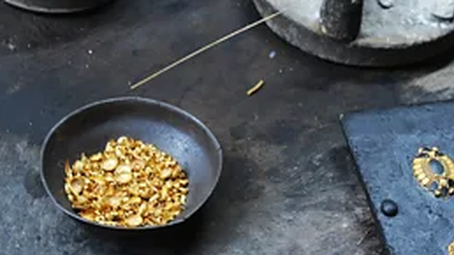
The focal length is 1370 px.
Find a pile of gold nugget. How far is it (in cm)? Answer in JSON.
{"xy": [127, 185], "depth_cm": 72.4}
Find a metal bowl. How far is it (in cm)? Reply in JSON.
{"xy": [141, 129], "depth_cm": 74.7}
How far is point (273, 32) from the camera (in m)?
0.827
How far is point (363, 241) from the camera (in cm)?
73.6
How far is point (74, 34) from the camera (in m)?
0.799
